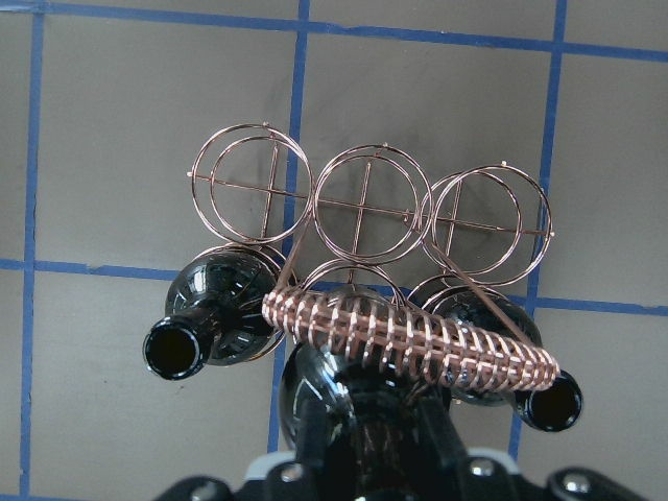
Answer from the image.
1. How far from the camera would you say point (592, 378) is (cm)? Return JSON.
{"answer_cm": 47.1}
2. Where in the image can you see the held bottle? Return JSON.
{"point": [350, 402]}
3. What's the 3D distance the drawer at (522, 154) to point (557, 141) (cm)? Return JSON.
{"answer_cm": null}
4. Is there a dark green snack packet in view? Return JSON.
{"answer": false}
